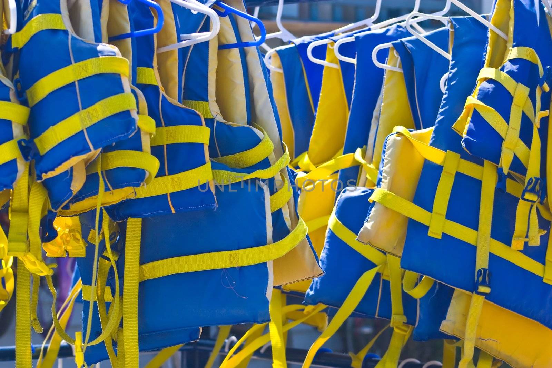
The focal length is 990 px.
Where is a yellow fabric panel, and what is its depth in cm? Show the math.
Position in the image: (398, 184)
Opposite edges: (380, 248), (412, 132)
Span in the image = sqrt((412 - 380)**2 + (248 - 132)**2) = 120 px
Physical span ~ 23.0 cm
Distance from the camera = focal length * physical span / span in the image = 990 * 23.0 / 120 = 189.8 cm
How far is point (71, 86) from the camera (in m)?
1.491
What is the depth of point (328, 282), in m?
2.047
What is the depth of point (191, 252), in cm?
170.1
